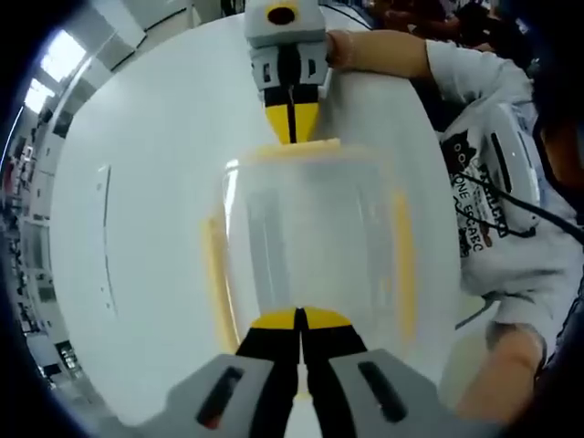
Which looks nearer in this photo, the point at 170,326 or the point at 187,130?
the point at 170,326

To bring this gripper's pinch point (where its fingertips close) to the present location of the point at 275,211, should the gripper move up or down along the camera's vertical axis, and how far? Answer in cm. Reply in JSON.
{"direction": "up", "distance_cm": 5.8}

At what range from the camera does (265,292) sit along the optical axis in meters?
0.20

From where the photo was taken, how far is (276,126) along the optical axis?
0.15 metres

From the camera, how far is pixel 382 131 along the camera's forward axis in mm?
215

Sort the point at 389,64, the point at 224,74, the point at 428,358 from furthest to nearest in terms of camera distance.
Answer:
the point at 224,74
the point at 389,64
the point at 428,358

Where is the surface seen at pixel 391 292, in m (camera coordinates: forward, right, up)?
(0.192, 0.110, -0.087)

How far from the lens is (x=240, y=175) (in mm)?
214

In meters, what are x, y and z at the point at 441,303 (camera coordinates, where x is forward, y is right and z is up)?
(0.186, 0.195, -0.115)

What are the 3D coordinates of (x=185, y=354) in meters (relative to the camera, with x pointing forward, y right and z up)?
(0.189, -0.160, -0.196)

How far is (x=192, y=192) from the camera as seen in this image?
215mm

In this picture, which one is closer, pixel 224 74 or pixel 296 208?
pixel 296 208

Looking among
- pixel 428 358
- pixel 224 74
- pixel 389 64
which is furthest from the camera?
pixel 224 74

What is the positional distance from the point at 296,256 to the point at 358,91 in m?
0.24

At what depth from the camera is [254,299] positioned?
0.20 meters

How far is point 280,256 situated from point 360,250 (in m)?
0.09

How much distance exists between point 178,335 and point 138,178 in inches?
9.64

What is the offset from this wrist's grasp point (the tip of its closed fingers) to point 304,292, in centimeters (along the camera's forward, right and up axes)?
(7.2, 1.1, -3.0)

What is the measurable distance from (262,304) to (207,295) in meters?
0.07

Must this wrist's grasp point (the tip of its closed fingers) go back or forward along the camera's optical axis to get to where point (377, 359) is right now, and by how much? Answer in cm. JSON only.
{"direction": "back", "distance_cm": 7.5}

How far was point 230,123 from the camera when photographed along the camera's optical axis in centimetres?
22.4

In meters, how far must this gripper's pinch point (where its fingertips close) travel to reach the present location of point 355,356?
0.07

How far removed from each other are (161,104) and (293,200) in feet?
1.02

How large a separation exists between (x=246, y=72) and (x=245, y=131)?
125 mm

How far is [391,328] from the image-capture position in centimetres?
18.6

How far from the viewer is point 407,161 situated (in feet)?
0.69
